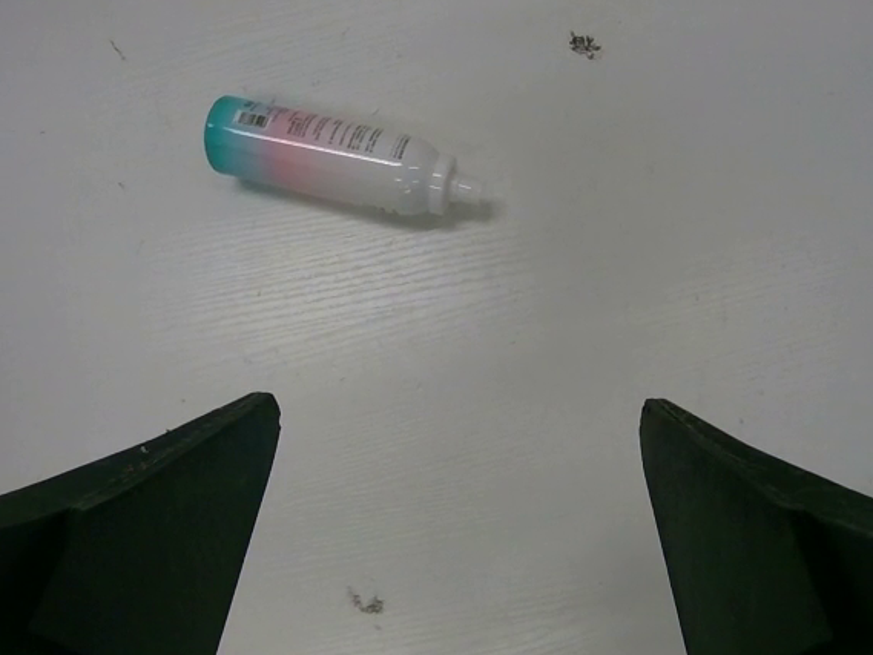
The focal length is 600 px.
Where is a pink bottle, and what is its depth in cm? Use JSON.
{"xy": [338, 154], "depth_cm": 32.2}
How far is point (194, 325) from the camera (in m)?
0.360
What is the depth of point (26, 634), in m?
0.069
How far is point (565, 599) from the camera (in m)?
0.334
